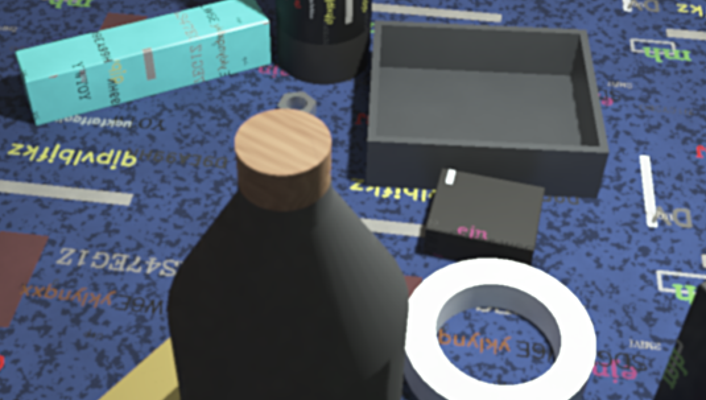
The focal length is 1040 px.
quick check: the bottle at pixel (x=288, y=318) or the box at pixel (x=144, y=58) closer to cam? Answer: the bottle
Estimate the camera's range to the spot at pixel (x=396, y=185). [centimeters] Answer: 74.3 centimetres
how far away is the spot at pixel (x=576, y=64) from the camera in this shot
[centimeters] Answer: 81.3 centimetres
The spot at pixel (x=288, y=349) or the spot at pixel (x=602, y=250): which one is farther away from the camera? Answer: the spot at pixel (x=602, y=250)
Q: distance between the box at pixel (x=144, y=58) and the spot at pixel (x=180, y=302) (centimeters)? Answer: 45.3 centimetres
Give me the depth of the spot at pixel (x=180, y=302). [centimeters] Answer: 36.4 centimetres
